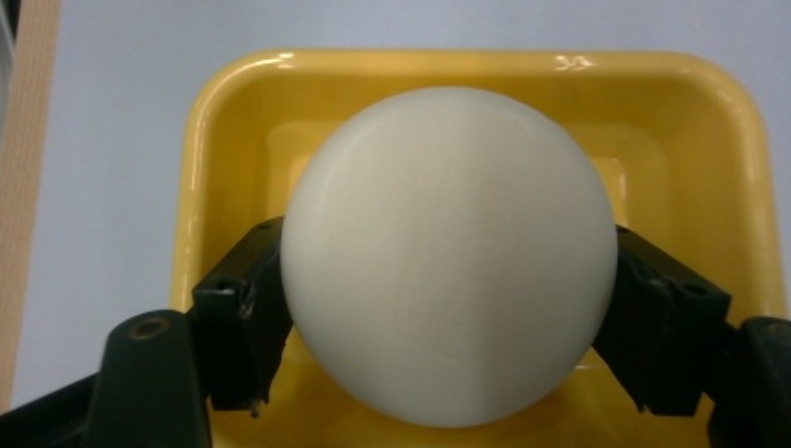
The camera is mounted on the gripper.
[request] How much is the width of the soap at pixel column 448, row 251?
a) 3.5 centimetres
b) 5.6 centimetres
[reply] b
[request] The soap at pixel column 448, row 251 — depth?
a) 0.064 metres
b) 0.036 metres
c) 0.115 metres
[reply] a
